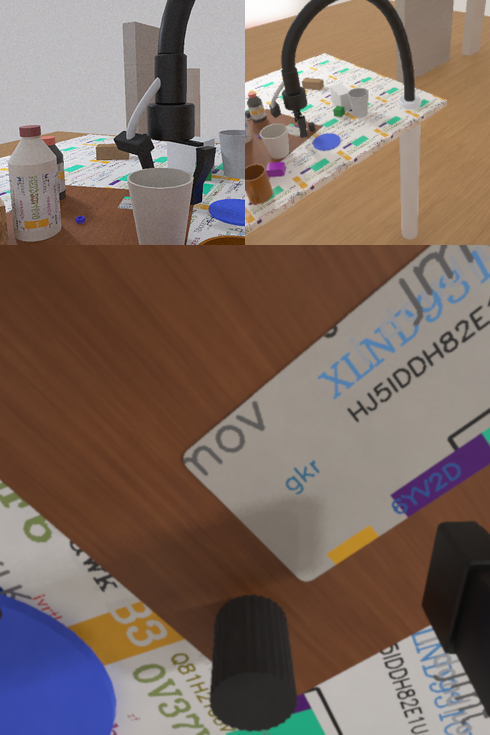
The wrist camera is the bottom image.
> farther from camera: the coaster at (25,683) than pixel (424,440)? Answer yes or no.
yes
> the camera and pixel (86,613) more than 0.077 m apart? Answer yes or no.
yes
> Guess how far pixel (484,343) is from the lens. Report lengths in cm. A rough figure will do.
Seen from the camera, pixel (484,343) lies at a depth of 11 cm.
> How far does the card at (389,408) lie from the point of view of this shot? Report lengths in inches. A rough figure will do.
The camera sees the card at (389,408) at a depth of 4 in.
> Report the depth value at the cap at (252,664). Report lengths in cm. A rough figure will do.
Along the camera's viewing axis, the cap at (252,664) is 12 cm out.
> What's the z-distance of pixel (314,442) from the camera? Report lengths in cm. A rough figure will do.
From the viewpoint of this photo, pixel (314,442) is 12 cm away.
